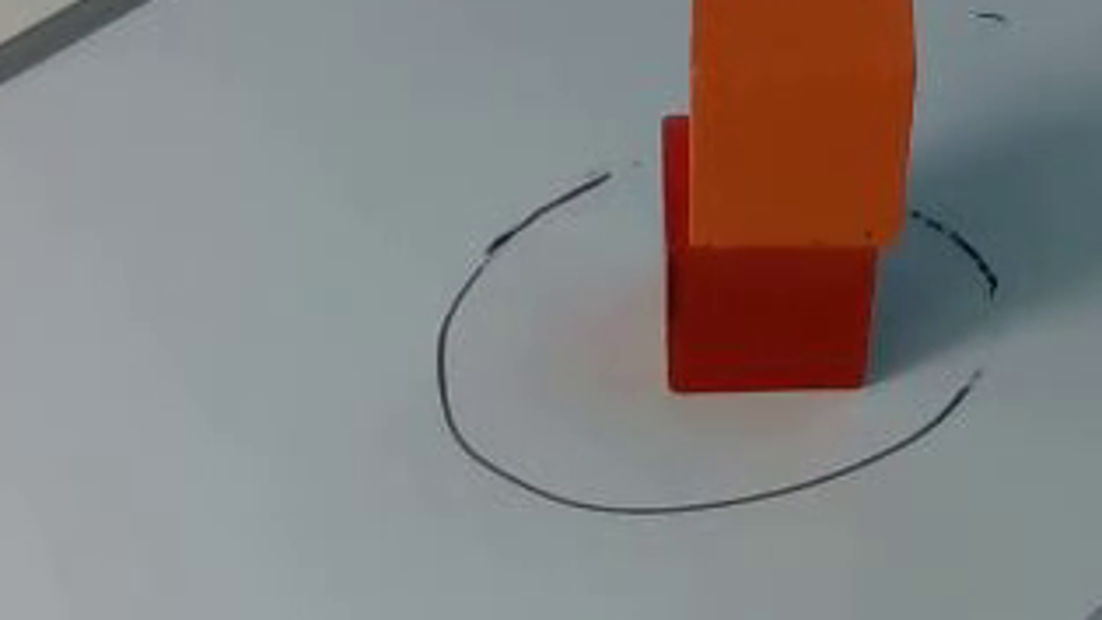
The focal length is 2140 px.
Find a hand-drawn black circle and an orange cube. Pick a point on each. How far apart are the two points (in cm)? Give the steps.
Hand-drawn black circle: at (932, 222), depth ≈ 57.3 cm
Orange cube: at (806, 57), depth ≈ 46.1 cm
Difference across the image ≈ 4.9 cm
Depth difference = 57.3 - 46.1 = 11.2 cm
Straight-line distance = sqrt(difference across the image^2 + depth difference^2) = sqrt(4.9^2 + 11.2^2) = 12.2 cm
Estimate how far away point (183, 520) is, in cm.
51.7
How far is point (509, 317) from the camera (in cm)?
55.5
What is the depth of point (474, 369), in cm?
54.3
